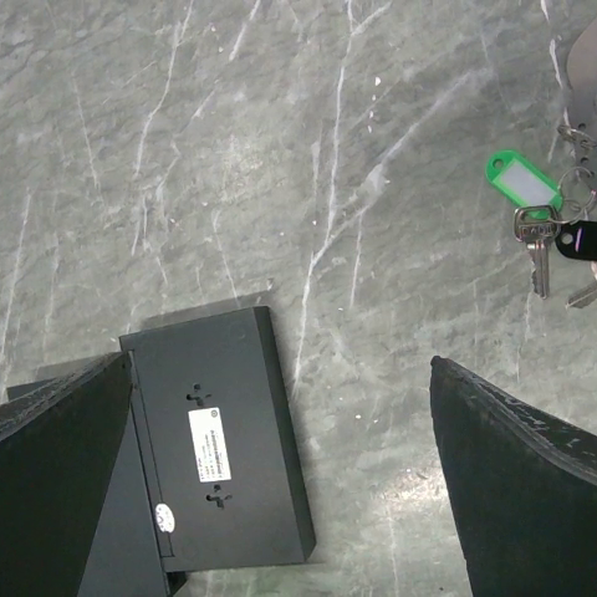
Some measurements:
1. Image-frame direction for moving the green-tagged key near (520, 180) into line with the gripper: left or right?
[A] right
[B] left
B
2. Should the robot move its gripper left or right to get away from the black-tagged key near (590, 241)?
[A] left
[B] right
A
3. Will the fingertips go beyond the green-tagged key near (520, 180) if the gripper is pushed forward 36 cm?
[A] No
[B] Yes
B
